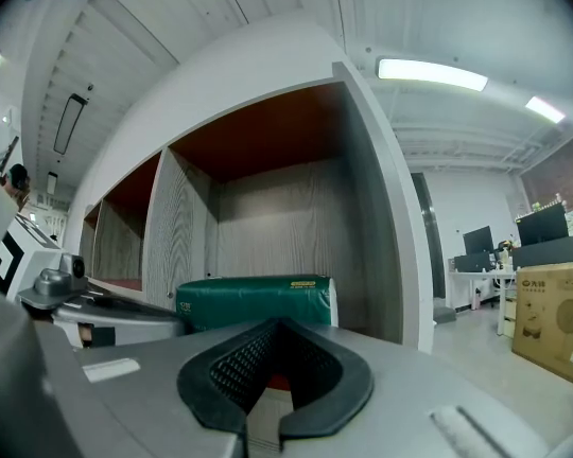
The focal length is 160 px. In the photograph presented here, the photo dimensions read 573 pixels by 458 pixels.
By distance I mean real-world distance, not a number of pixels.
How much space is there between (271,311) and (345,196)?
0.197 metres

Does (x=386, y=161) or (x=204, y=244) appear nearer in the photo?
(x=386, y=161)

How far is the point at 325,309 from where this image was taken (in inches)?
4.17

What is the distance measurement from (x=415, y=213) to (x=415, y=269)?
17.1 cm

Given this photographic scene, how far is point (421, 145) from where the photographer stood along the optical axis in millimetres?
2105

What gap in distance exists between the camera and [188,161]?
231 mm

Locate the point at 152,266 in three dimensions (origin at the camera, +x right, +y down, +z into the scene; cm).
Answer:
(-16.2, 4.3, 15.5)

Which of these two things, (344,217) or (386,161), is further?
(344,217)

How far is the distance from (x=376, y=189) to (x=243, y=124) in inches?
6.92

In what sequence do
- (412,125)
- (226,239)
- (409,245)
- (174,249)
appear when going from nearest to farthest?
(409,245)
(174,249)
(226,239)
(412,125)

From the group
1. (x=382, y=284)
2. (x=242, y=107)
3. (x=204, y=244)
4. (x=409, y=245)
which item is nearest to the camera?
(x=409, y=245)

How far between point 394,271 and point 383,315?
0.051 meters

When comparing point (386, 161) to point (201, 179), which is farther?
point (201, 179)

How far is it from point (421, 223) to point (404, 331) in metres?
0.190

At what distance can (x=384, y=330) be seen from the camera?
4.29 inches

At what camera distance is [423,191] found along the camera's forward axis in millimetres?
2508

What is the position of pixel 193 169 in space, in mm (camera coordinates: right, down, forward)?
(-156, -104, 242)

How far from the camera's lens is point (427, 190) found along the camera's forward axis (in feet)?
8.169

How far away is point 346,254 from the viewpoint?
0.218 metres

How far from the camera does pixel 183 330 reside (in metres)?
0.100

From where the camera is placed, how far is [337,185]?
0.808ft

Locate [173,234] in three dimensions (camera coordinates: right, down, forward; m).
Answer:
(-0.157, 0.006, 0.194)

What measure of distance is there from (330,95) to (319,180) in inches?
5.07
